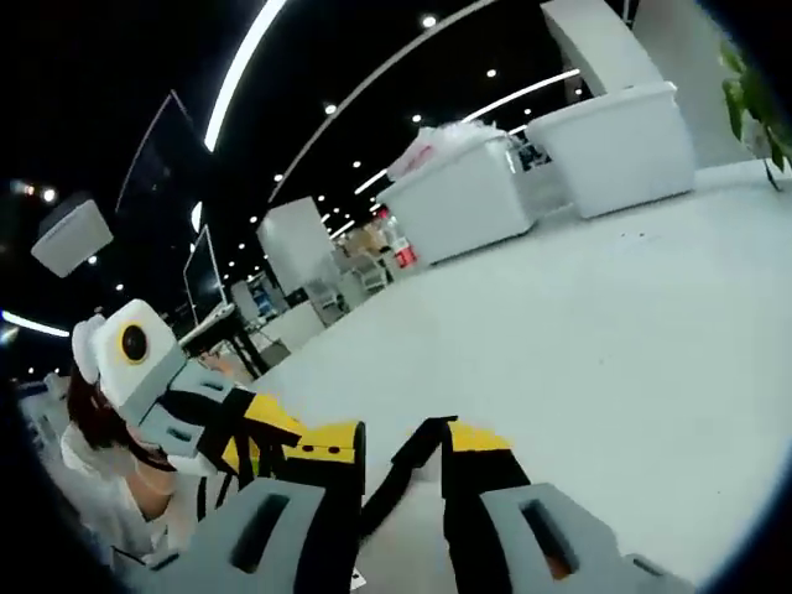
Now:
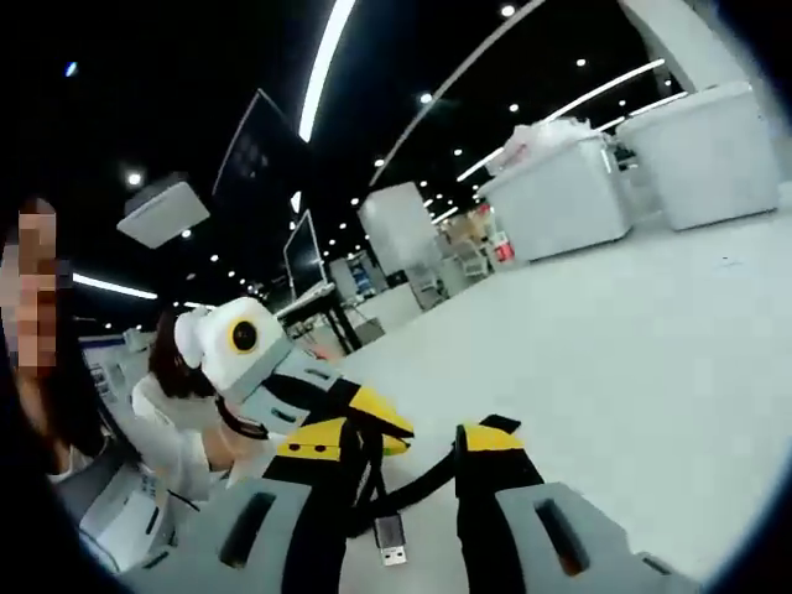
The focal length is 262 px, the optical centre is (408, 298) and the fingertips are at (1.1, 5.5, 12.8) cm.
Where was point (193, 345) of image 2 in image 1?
[89, 360]
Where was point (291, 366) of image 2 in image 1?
[186, 380]
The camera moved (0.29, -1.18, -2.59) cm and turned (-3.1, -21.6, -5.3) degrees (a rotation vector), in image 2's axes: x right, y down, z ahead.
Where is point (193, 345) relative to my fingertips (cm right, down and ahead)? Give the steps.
In image 1: (89, 360)
Lens distortion: too large to triangulate
Depth by eye: about 14.8 cm
Right of the camera: about -16.5 cm
Down from the camera: about 3.6 cm
From the fingertips = (right, down, depth) - fingertips = (-16.5, 3.6, 14.8) - (1.1, 5.5, 12.8) = (-17.6, -1.9, 2.0) cm
Between the fingers? no
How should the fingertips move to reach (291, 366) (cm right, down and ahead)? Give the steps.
In image 1: (186, 380)
Lens distortion: too large to triangulate
Depth by eye: about 19.4 cm
Right of the camera: about -9.6 cm
Down from the camera: about 5.6 cm
From the fingertips = (right, down, depth) - fingertips = (-9.6, 5.6, 19.4) - (1.1, 5.5, 12.8) = (-10.7, 0.1, 6.6) cm
Between the fingers? no
